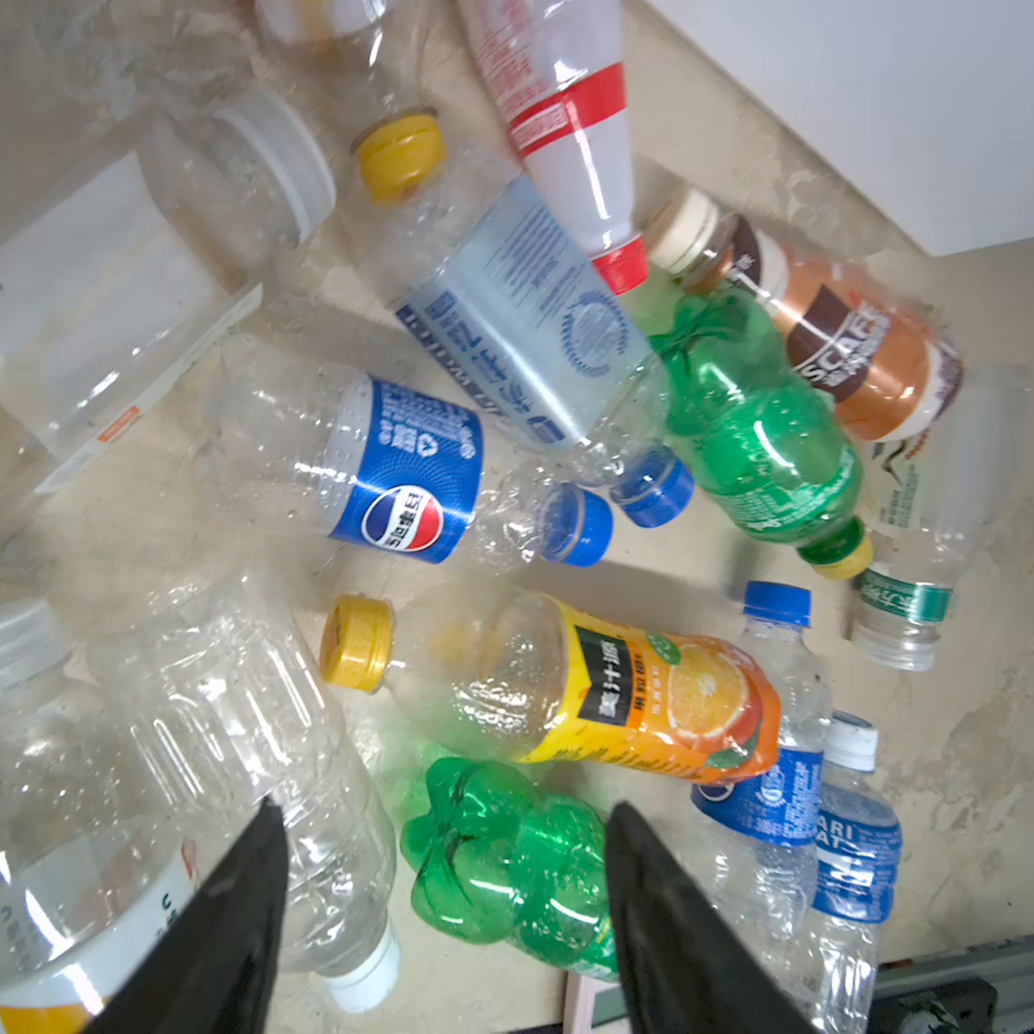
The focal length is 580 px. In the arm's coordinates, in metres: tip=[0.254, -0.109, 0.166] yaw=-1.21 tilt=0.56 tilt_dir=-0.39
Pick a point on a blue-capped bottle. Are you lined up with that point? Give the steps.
Blue-capped bottle: at (336, 454)
Where the gripper would land: (305, 609)
Error right in the image ≈ 0.001 m
Error up in the image ≈ 0.059 m
Image right, in the arm's axes = (cos(yaw), sin(yaw)) = (cos(-1.21), sin(-1.21)) = (0.353, -0.936)
Image up, in the arm's axes = (-sin(yaw), cos(yaw)) = (0.936, 0.353)
Move = error right · image right + error up · image up = 0.001 · (0.353, -0.936) + 0.059 · (0.936, 0.353) = (0.056, 0.020) m
Goal = tip + move = (0.254, -0.109) + (0.056, 0.020) = (0.310, -0.089) m
Length of the move = √(0.056² + 0.020²) = 0.059 m
Lined up (within 0.02 m)? 0.059 ≥ 0.02, so no
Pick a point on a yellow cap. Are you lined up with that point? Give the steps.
Yellow cap: at (359, 622)
Where the gripper would land: (305, 609)
Error right in the image ≈ 0.012 m
Error up in the image ≈ 0.004 m
Image right, in the arm's axes = (cos(yaw), sin(yaw)) = (cos(-1.21), sin(-1.21)) = (0.353, -0.936)
Image up, in the arm's axes = (-sin(yaw), cos(yaw)) = (0.936, 0.353)
Move = error right · image right + error up · image up = 0.012 · (0.353, -0.936) + 0.004 · (0.936, 0.353) = (0.008, -0.010) m
Goal = tip + move = (0.254, -0.109) + (0.008, -0.010) = (0.262, -0.119) m
Length of the move = √(0.008² + (-0.010)²) = 0.013 m
Lined up (within 0.02 m)? 0.013 < 0.02, so yes
